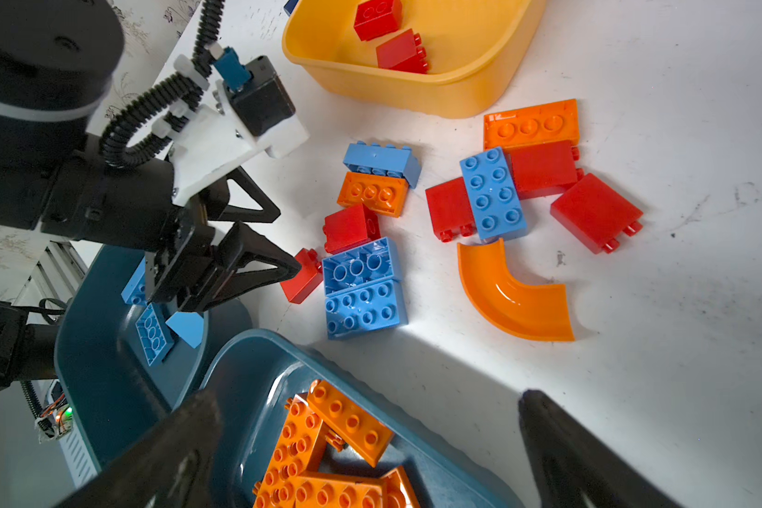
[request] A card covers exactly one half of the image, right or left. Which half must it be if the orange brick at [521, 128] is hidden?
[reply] right
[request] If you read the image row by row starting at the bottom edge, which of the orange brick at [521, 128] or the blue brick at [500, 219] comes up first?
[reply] the blue brick
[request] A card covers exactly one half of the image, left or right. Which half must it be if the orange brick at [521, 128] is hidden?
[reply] right
